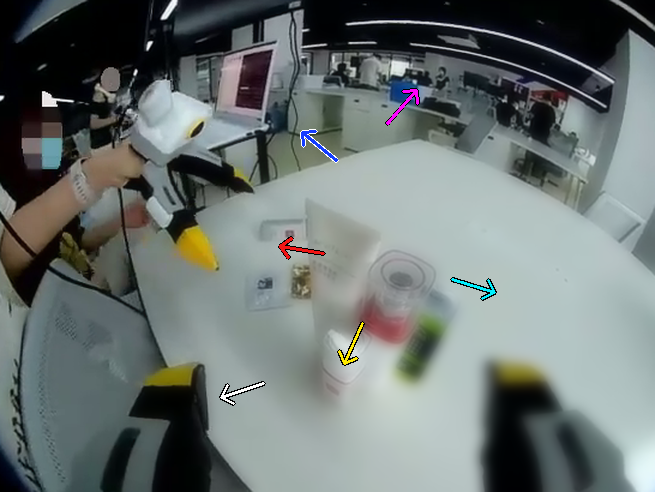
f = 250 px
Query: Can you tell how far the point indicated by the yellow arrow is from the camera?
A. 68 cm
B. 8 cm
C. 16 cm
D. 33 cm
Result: C
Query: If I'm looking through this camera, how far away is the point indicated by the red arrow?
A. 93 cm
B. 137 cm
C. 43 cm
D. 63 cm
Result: C
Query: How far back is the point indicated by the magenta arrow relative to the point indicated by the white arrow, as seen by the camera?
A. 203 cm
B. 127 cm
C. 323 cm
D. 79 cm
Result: A
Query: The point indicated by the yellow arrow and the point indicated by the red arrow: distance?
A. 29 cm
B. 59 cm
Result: A
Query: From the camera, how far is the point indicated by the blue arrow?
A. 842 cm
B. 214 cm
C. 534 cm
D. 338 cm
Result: D
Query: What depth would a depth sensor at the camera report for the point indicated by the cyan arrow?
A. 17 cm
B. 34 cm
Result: B
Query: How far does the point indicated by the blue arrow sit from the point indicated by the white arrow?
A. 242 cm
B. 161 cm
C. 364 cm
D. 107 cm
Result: C
